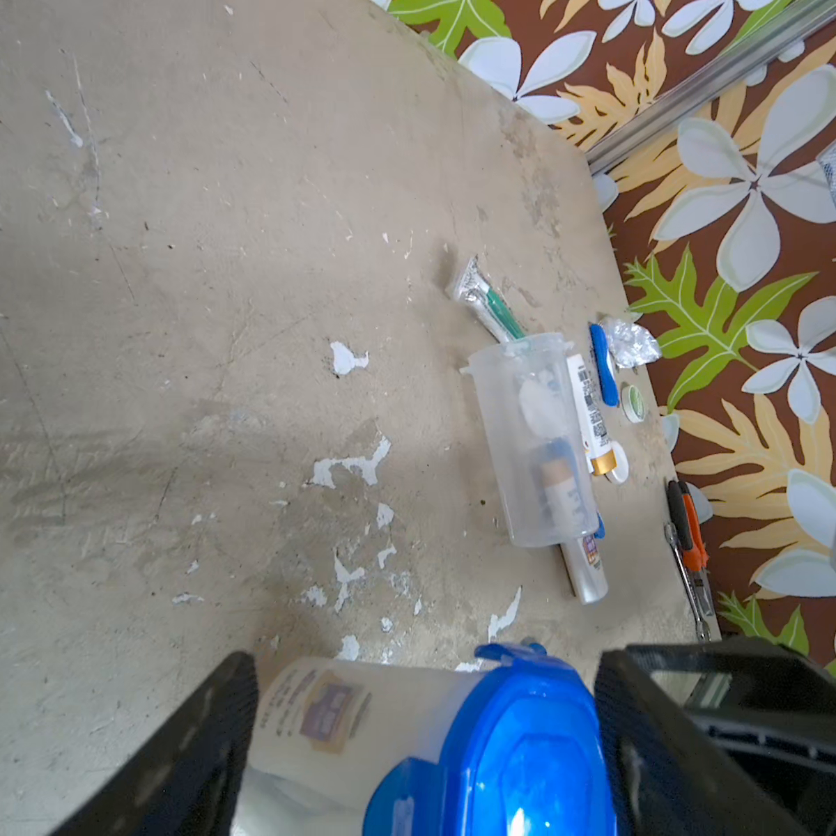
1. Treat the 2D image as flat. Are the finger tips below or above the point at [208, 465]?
below
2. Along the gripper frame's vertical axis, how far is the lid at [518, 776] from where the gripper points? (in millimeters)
54 down
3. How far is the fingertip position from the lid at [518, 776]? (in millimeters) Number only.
59
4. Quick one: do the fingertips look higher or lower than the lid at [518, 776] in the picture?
higher
